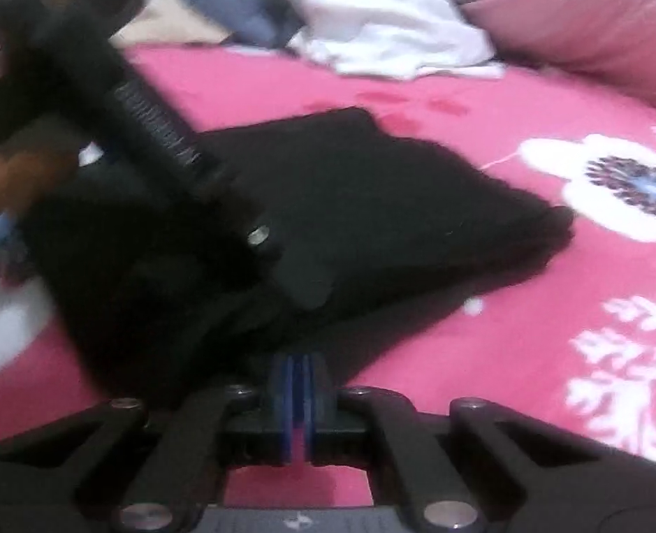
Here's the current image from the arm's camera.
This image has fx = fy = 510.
From the camera's viewpoint, the farther of pixel (88, 383) and pixel (557, 309) is pixel (557, 309).
The Euclidean distance from pixel (105, 320) to pixel (15, 195) measures 65 millimetres.
The Euclidean distance from pixel (224, 370) to pixel (485, 301) measures 135 millimetres.
The range from the camera to pixel (625, 367) is 216 millimetres.
Looking through the camera, pixel (224, 370) is about 187 millimetres away.
The depth of pixel (485, 301) is 253 millimetres.
From where the picture was taken, pixel (105, 320) is about 202 millimetres away.
